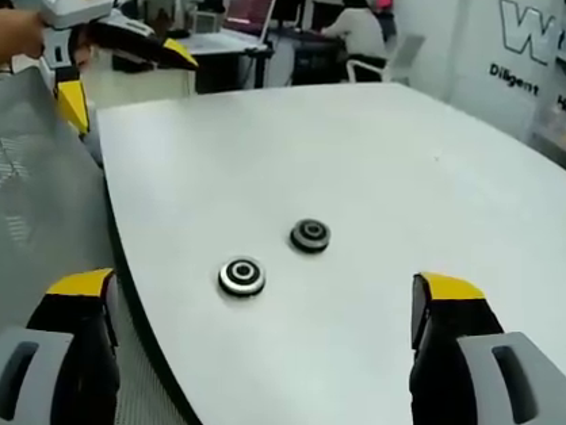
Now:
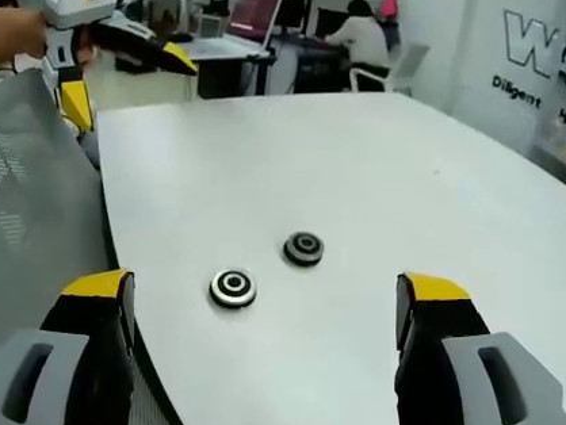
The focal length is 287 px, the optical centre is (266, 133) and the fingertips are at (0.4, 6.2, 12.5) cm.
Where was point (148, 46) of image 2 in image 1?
[148, 43]
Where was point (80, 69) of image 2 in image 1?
[77, 69]
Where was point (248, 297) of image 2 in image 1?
[257, 285]
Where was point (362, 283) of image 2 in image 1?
[368, 271]
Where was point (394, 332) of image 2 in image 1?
[409, 331]
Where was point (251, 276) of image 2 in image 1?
[259, 264]
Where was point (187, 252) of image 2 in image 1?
[193, 243]
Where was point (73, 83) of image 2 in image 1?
[70, 83]
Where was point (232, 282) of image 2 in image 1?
[240, 270]
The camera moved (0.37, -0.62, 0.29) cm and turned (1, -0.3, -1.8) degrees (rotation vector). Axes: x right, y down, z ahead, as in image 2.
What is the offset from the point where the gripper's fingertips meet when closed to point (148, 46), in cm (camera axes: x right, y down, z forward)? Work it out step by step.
In image 1: (148, 43)
Lens distortion: too large to triangulate
Depth by eye ≈ 26.2 cm
Right of the camera ≈ -11.9 cm
Down from the camera ≈ -8.7 cm
From the fingertips = (right, down, depth) - fingertips = (-11.9, -8.7, 26.2) - (0.4, 6.2, 12.5) = (-12.3, -14.9, 13.7) cm
Between the fingers? no
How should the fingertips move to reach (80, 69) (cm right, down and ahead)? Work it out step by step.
In image 1: (77, 69)
Lens distortion: too large to triangulate
Depth by eye ≈ 24.5 cm
Right of the camera ≈ -19.1 cm
Down from the camera ≈ -6.6 cm
From the fingertips = (right, down, depth) - fingertips = (-19.1, -6.6, 24.5) - (0.4, 6.2, 12.5) = (-19.5, -12.8, 12.0) cm
Between the fingers? no
